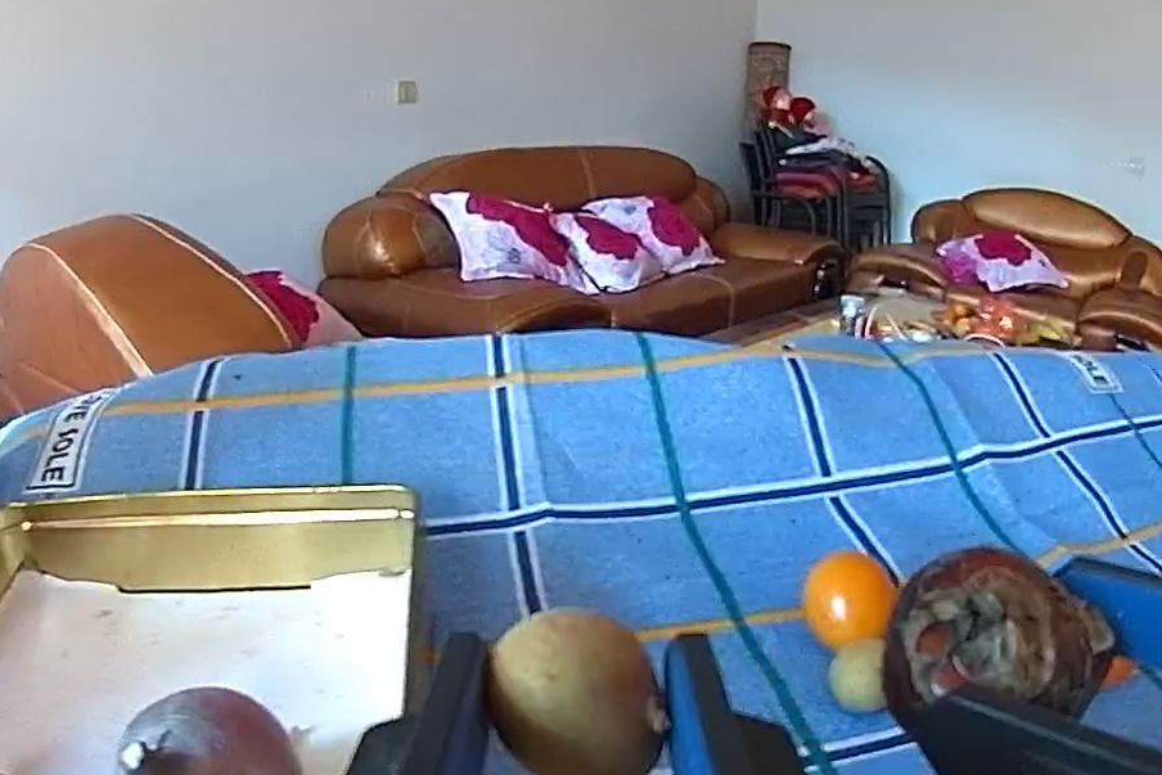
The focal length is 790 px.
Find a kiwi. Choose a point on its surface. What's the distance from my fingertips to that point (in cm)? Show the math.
Where the fingertips would meet: pixel (574, 665), depth ≈ 13.1 cm
Kiwi: pixel (575, 697), depth ≈ 10.6 cm
Ahead = object depth − fingertip depth = 10.6 − 13.1 = -2.5 cm
Right of the fingertips ≈ 0.0 cm
Down from the fingertips ≈ -0.2 cm
Total distance = √(ahead² + right² + down²) = √((-2.5)² + 0.0² + (-0.2)²) = 2.5 cm
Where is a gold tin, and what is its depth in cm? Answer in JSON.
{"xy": [215, 514], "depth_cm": 29.7}
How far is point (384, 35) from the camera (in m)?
2.533
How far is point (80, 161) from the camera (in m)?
1.891
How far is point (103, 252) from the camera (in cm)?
114.2
